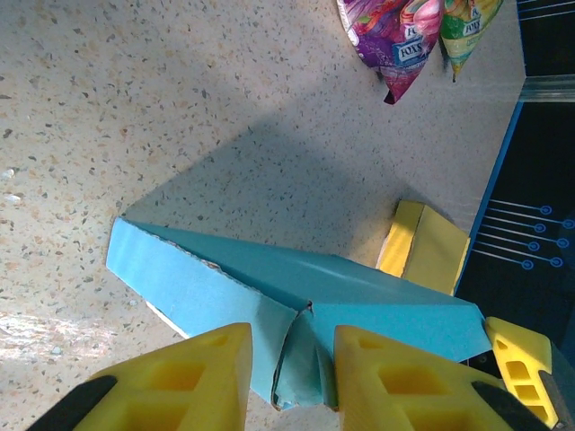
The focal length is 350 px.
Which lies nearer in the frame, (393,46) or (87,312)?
(87,312)

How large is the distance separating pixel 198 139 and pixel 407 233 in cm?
26.2

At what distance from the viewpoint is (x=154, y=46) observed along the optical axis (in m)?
0.18

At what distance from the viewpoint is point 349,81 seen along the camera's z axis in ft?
0.96

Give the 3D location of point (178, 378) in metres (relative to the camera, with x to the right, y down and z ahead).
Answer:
(-0.023, 0.034, 0.072)

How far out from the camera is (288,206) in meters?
0.28

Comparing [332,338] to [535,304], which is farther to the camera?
[535,304]

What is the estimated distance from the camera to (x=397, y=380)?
0.234 feet

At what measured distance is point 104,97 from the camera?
0.545ft

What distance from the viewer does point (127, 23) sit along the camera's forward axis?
0.17 m

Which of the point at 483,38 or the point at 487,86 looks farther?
the point at 487,86

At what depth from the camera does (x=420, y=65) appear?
304mm

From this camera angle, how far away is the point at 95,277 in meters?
0.18

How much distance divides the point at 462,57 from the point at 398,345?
1.330 feet

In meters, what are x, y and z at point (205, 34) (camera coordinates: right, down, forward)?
(-0.046, -0.101, 0.195)

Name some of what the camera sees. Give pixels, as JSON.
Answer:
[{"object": "box", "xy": [341, 287]}]

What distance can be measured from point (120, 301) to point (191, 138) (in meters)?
0.10

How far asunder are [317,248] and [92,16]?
228 mm
